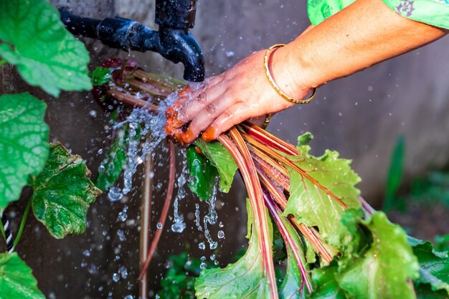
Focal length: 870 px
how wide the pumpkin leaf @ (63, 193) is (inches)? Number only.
3.8
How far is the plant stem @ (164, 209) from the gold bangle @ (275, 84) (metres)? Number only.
0.297
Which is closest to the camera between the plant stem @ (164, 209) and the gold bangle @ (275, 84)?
gold bangle
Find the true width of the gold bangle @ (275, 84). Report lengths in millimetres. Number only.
64
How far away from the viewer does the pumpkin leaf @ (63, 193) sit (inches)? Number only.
35.5
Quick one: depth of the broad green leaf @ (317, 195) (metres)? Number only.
0.838
